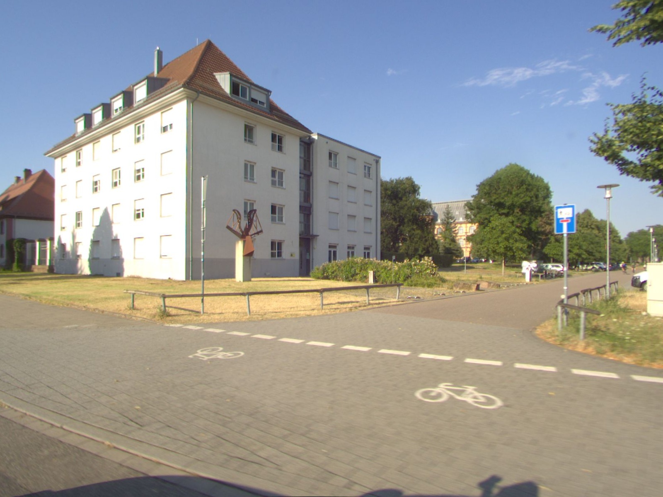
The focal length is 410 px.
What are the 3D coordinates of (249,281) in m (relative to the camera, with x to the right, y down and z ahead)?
(-5.06, 1.96, 24.69)

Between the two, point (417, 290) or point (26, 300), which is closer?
point (26, 300)

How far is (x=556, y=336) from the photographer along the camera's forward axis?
8.70 metres

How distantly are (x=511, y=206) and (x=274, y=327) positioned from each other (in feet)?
220

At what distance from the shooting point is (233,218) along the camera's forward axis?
28224 millimetres

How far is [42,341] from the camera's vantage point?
7574 mm

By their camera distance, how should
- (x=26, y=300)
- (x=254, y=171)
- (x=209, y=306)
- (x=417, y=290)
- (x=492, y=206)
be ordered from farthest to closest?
(x=492, y=206), (x=254, y=171), (x=417, y=290), (x=26, y=300), (x=209, y=306)

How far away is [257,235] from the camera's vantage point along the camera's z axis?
2992 centimetres

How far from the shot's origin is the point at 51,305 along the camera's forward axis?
44.7 feet

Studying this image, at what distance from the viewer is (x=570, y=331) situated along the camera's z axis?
875cm

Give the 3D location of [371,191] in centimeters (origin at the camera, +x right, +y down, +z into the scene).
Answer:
(415, -565, 4258)

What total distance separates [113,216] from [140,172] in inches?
197

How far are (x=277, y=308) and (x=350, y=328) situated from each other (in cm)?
396

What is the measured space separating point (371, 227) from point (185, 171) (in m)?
21.9

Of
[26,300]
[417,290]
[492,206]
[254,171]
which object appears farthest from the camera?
[492,206]

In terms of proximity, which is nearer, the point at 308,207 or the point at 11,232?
the point at 308,207

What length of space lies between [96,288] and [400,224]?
61819mm

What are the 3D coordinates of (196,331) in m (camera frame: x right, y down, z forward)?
(-2.95, 1.74, 8.73)

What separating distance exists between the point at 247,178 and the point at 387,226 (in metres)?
44.1

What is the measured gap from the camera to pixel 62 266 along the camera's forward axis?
38.4 meters

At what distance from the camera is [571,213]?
9.64m

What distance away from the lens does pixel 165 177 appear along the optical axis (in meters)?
26.9

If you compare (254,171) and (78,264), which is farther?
(78,264)
